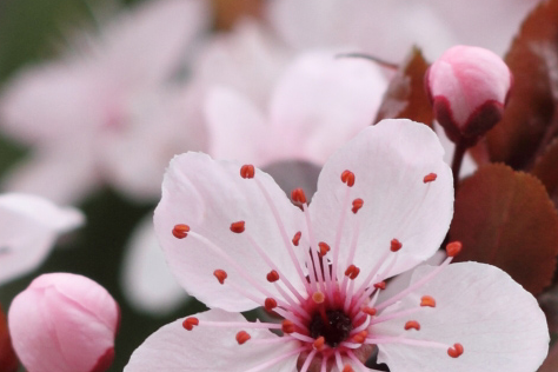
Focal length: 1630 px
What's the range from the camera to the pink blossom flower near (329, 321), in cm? 9.3 cm
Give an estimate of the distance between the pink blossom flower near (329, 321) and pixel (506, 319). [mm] 11 mm
